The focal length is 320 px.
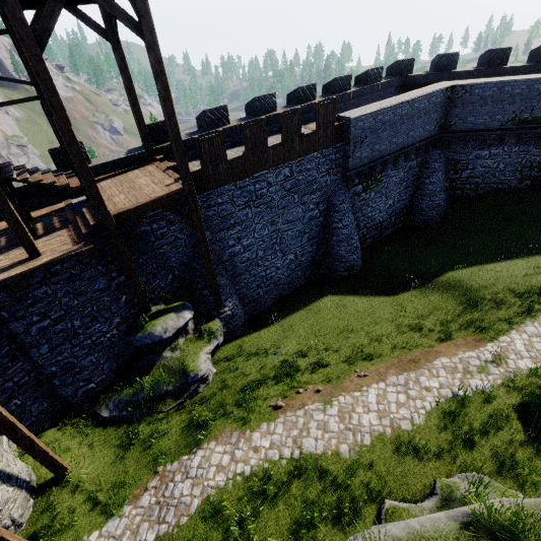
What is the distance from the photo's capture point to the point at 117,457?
1132cm

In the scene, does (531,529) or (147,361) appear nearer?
(531,529)

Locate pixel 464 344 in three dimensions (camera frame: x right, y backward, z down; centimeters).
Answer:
(774, -1329, 295)

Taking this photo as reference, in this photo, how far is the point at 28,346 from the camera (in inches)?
415

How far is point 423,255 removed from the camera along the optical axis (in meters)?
20.1

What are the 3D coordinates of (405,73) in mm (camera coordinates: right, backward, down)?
(9160, -22171, -13443)

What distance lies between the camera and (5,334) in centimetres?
1018

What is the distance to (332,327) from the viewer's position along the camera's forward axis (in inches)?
637

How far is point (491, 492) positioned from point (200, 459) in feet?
26.6

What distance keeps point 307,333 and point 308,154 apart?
864cm

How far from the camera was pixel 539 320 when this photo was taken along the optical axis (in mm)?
13549

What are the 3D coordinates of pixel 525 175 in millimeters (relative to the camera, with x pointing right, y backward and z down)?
(16696, -21717, -6293)

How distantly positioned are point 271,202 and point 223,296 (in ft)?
16.7

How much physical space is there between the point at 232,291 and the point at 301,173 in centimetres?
674

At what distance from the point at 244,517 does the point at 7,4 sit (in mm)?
13678

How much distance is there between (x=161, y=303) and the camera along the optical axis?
44.2 feet

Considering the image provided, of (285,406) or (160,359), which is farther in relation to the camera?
(160,359)

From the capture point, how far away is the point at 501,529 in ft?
17.1

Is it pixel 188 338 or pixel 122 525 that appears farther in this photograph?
pixel 188 338

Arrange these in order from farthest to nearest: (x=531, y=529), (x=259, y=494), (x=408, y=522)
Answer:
(x=259, y=494), (x=408, y=522), (x=531, y=529)

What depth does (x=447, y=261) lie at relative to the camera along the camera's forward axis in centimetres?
1869

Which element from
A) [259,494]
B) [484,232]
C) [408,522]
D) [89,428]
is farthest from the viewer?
[484,232]

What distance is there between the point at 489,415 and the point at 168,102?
1406 centimetres
